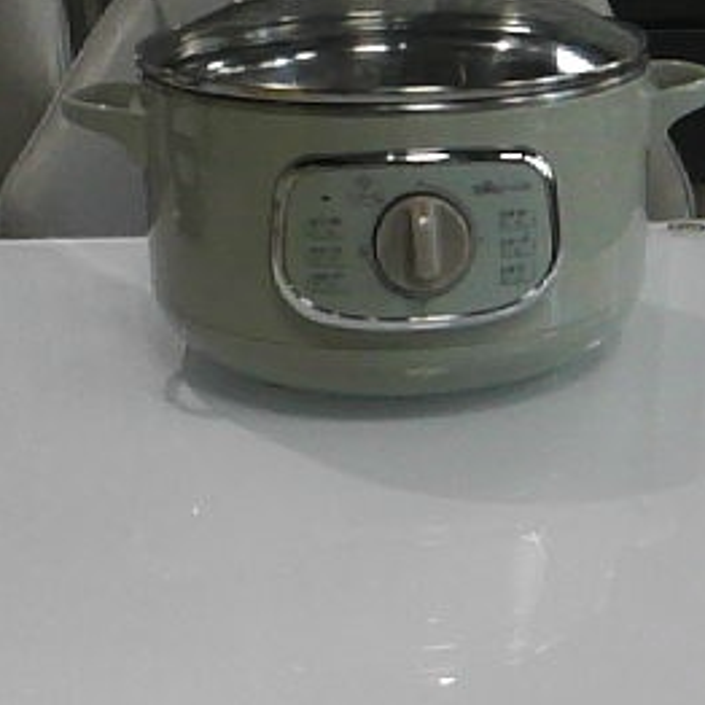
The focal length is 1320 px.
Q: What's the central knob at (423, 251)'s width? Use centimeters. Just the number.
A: 4.0
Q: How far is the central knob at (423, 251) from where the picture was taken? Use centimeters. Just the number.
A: 54.2
